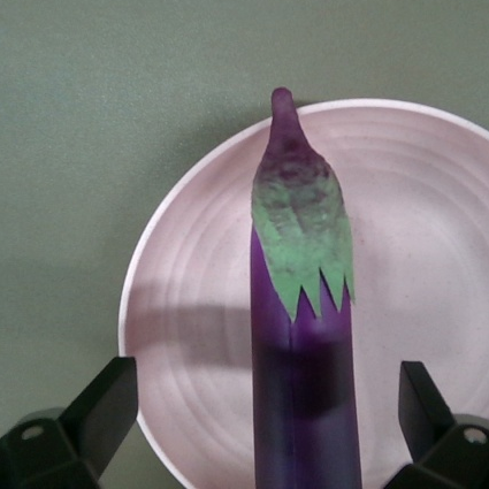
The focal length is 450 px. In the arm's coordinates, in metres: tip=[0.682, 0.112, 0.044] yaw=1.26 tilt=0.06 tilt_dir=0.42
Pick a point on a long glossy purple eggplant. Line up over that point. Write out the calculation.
Long glossy purple eggplant: at (307, 449)
Spot straight below the gripper: (269, 386)
Error right in the image ≈ 0.013 m
Error up in the image ≈ -0.014 m
Image right, in the arm's axes = (cos(yaw), sin(yaw)) = (cos(1.26), sin(1.26)) = (0.306, 0.952)
Image up, in the arm's axes = (-sin(yaw), cos(yaw)) = (-0.952, 0.306)
Move = error right · image right + error up · image up = 0.013 · (0.306, 0.952) + (-0.014) · (-0.952, 0.306) = (0.017, 0.008) m
Goal = tip + move = (0.682, 0.112) + (0.017, 0.008) = (0.699, 0.120) m
Length of the move = √(0.017² + 0.008²) = 0.019 m
Lined up already (within 0.02 m)? 0.019 < 0.02, so yes
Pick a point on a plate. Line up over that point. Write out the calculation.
Plate: at (473, 279)
Spot straight below the gripper: (269, 386)
Error right in the image ≈ 0.092 m
Error up in the image ≈ 0.027 m
Image right, in the arm's axes = (cos(yaw), sin(yaw)) = (cos(1.26), sin(1.26)) = (0.306, 0.952)
Image up, in the arm's axes = (-sin(yaw), cos(yaw)) = (-0.952, 0.306)
Move = error right · image right + error up · image up = 0.092 · (0.306, 0.952) + 0.027 · (-0.952, 0.306) = (0.002, 0.096) m
Goal = tip + move = (0.682, 0.112) + (0.002, 0.096) = (0.684, 0.208) m
Length of the move = √(0.002² + 0.096²) = 0.096 m
Lined up already (within 0.02 m)? 0.096 ≥ 0.02, so no
